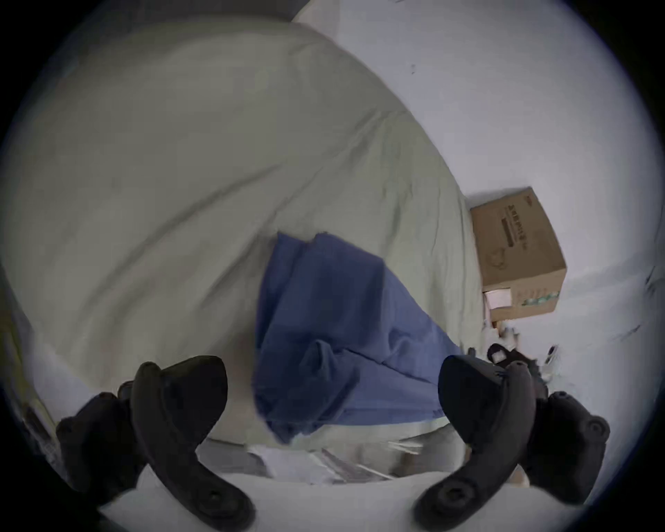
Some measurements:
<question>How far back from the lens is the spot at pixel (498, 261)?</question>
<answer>781 millimetres</answer>
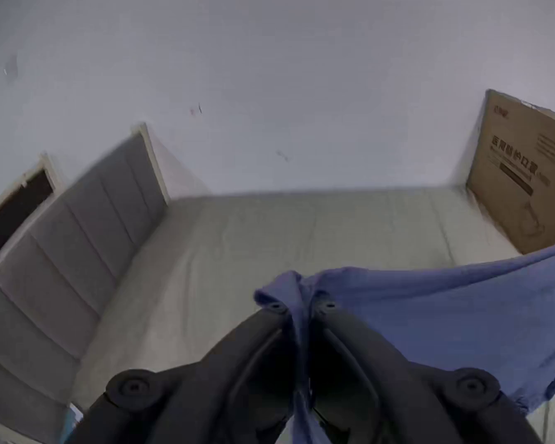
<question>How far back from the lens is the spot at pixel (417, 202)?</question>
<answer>878 millimetres</answer>
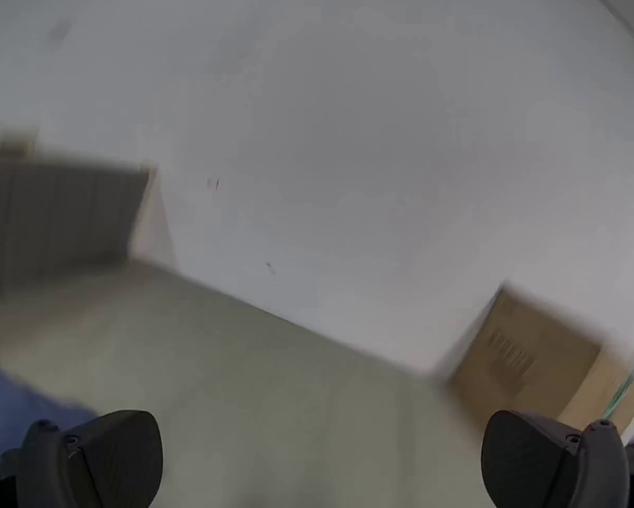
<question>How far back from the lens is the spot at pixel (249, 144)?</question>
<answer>1044 millimetres</answer>
